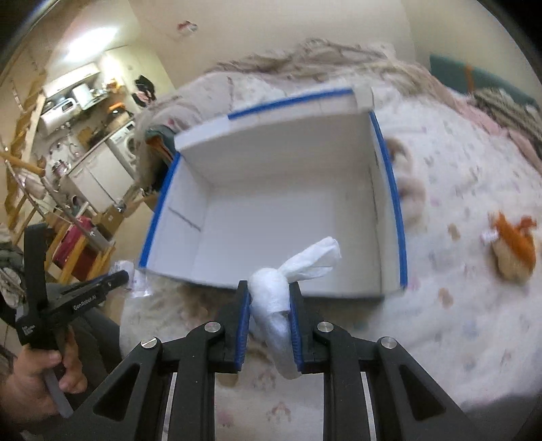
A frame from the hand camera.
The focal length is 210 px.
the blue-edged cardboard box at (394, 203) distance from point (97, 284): 12.9 inches
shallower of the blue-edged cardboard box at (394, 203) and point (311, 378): the blue-edged cardboard box at (394, 203)
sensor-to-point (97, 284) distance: 6.8 inches
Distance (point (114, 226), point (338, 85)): 91.4 inches
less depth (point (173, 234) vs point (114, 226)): point (173, 234)
